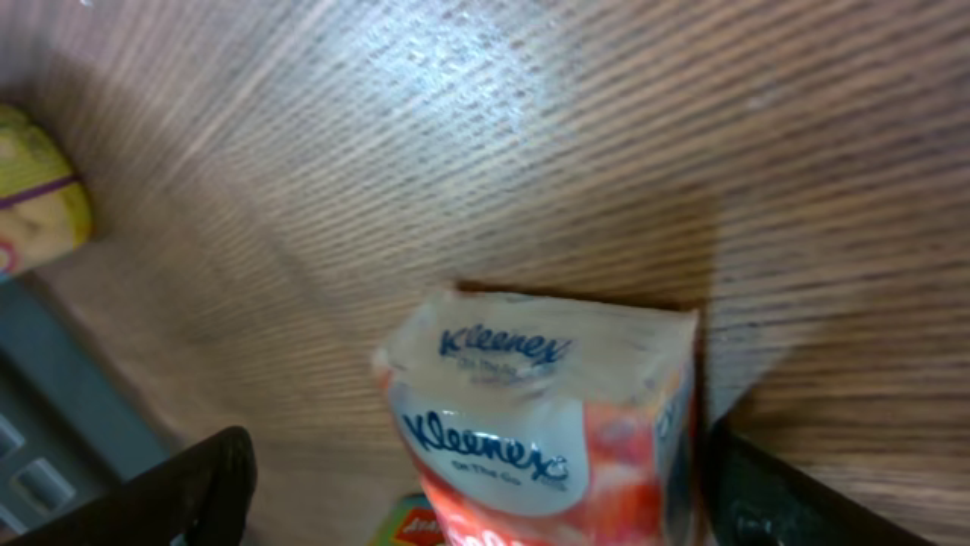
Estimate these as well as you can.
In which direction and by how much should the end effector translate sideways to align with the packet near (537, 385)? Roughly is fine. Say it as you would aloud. right: one centimetre
